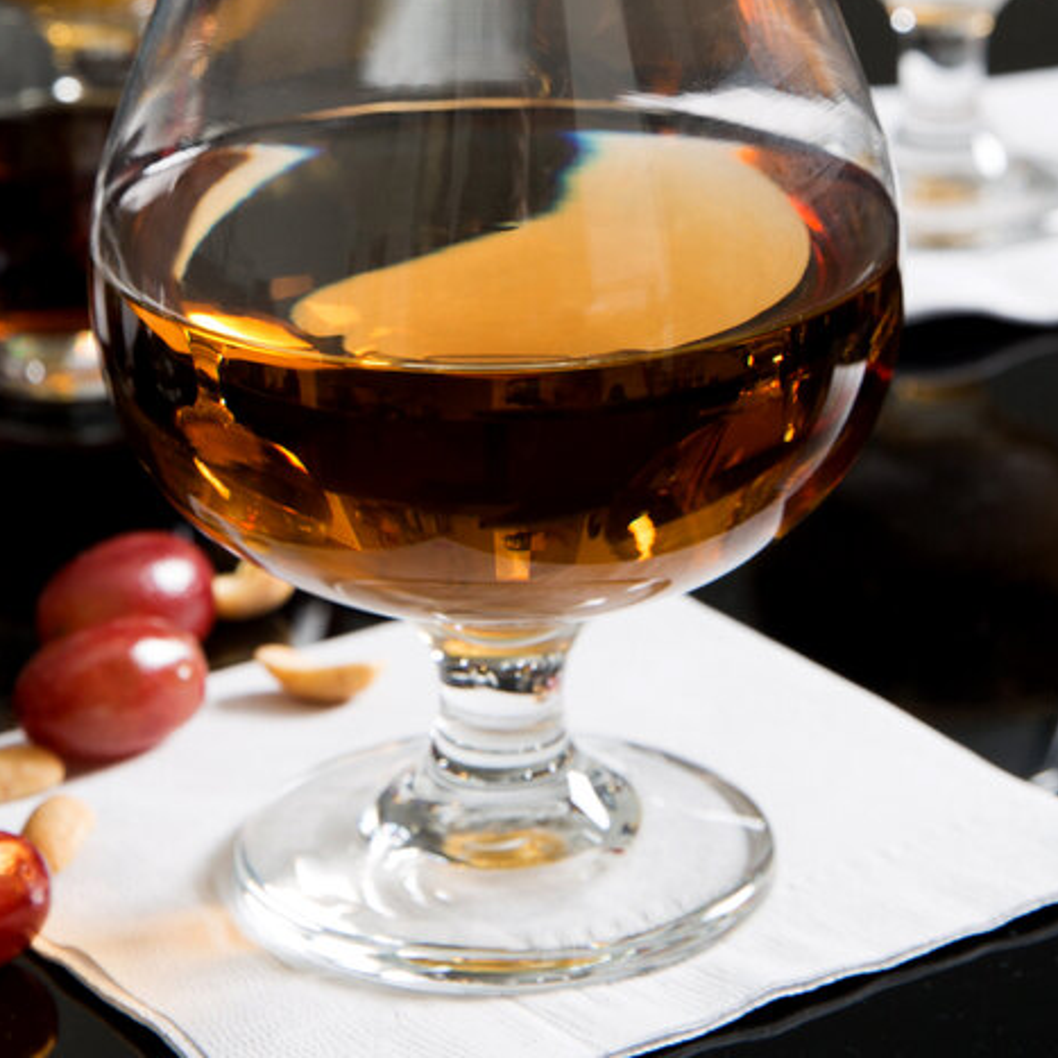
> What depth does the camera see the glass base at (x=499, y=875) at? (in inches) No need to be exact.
19 inches
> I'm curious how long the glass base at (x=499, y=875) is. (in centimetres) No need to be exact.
6 centimetres
